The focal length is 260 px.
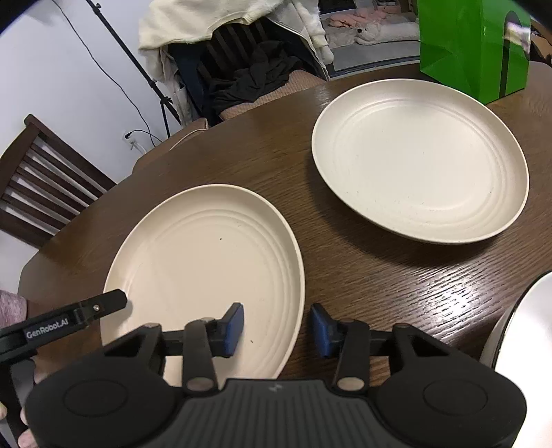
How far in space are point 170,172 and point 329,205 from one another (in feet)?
0.70

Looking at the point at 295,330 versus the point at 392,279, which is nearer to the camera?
the point at 295,330

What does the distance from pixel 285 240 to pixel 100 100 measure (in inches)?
53.55

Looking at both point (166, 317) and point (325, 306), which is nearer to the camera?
point (325, 306)

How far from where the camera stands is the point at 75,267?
0.30 metres

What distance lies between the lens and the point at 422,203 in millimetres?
174

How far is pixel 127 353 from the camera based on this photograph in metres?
0.07

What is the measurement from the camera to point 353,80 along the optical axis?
273mm

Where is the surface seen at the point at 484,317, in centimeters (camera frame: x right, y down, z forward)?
(14.2, 4.7, 12.8)

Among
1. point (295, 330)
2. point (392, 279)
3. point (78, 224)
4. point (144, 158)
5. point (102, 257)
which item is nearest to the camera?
point (295, 330)

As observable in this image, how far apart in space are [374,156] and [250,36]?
2.883 ft

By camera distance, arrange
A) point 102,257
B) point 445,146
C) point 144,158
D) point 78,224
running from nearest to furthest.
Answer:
point 445,146
point 102,257
point 78,224
point 144,158

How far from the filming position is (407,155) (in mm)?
195

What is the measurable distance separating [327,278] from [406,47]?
2.47m

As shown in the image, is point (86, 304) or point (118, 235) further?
point (118, 235)

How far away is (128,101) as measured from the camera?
1032mm

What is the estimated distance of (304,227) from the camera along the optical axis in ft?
0.66

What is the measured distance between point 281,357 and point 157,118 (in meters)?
1.49

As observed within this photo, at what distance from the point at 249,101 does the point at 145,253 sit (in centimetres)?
72.9

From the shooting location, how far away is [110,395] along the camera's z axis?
0.142 ft

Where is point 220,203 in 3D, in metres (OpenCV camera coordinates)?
(-0.048, -0.039, 0.214)

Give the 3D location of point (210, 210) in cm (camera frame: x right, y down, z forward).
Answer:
(-5.8, -3.4, 21.8)

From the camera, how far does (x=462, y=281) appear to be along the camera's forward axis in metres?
0.14
